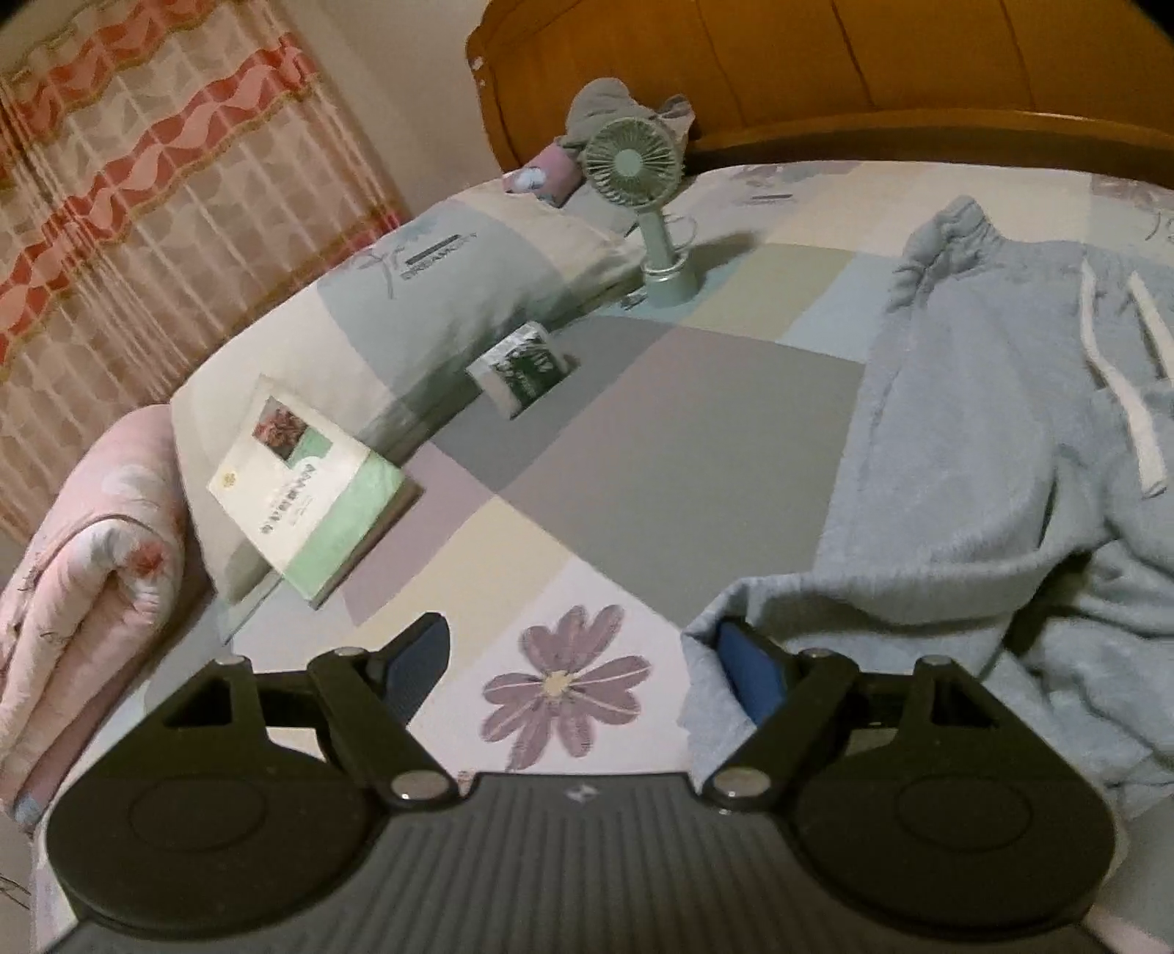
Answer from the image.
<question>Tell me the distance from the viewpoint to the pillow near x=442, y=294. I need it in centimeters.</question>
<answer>59.2 cm</answer>
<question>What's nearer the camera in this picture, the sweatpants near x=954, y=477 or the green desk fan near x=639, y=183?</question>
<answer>the sweatpants</answer>
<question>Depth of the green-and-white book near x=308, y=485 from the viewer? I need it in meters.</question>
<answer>0.532 m</answer>
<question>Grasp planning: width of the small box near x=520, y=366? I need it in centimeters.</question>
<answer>8.5 cm</answer>
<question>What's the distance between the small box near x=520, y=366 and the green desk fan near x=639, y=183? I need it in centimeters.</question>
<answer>22.8 cm</answer>
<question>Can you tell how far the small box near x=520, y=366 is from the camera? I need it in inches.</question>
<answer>20.6 in</answer>
